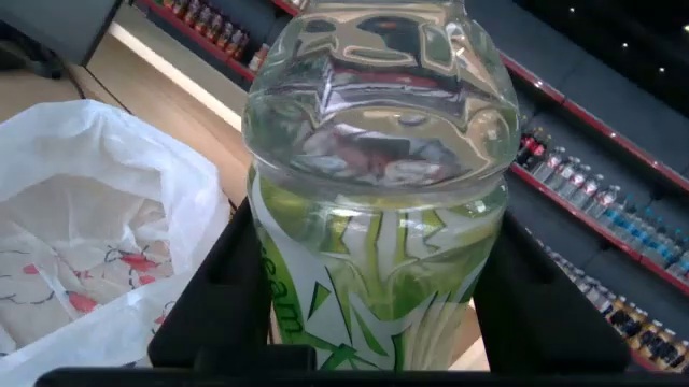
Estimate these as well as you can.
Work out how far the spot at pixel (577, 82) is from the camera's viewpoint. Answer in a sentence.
The spot at pixel (577, 82) has a depth from the camera of 175.0 cm.
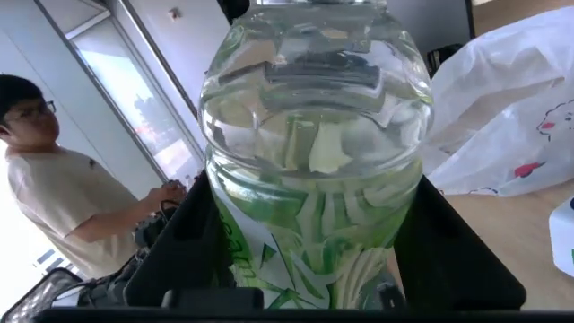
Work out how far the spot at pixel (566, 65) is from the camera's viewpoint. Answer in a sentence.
The spot at pixel (566, 65) has a depth from the camera of 39.0 cm.
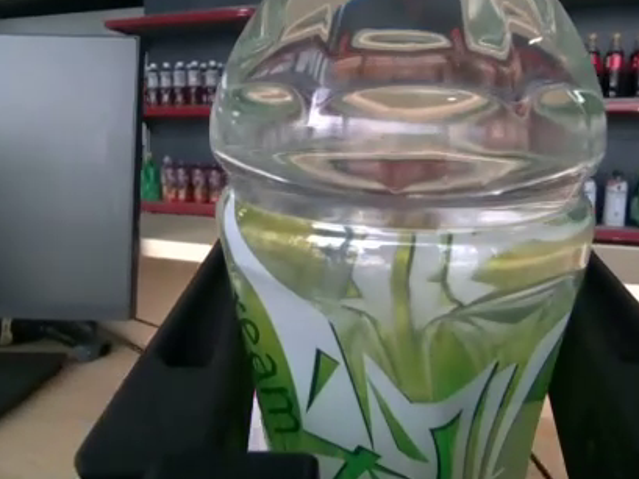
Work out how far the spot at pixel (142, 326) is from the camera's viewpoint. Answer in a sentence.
The spot at pixel (142, 326) has a depth from the camera of 69.5 cm.
